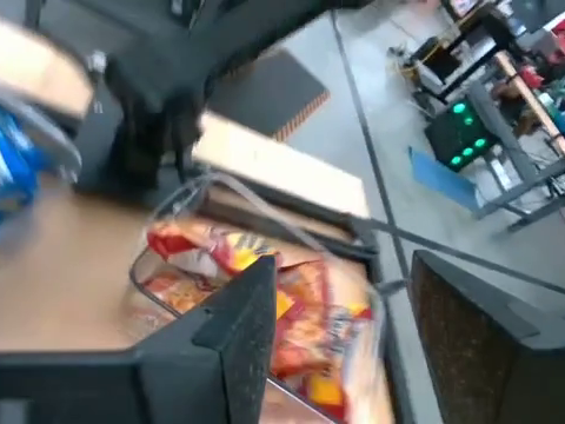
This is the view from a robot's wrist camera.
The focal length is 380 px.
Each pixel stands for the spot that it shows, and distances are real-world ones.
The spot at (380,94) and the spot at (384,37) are 1.239 metres apart.
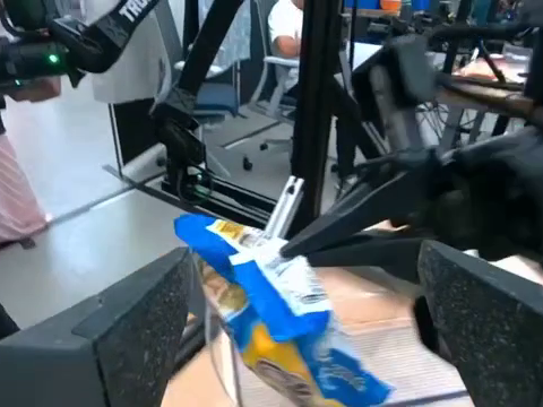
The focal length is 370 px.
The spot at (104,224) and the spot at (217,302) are 1.909 metres apart.
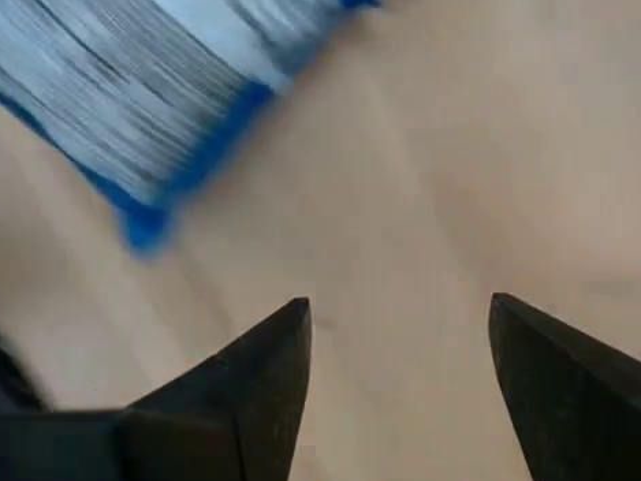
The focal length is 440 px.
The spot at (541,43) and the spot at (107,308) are 0.205 metres apart.
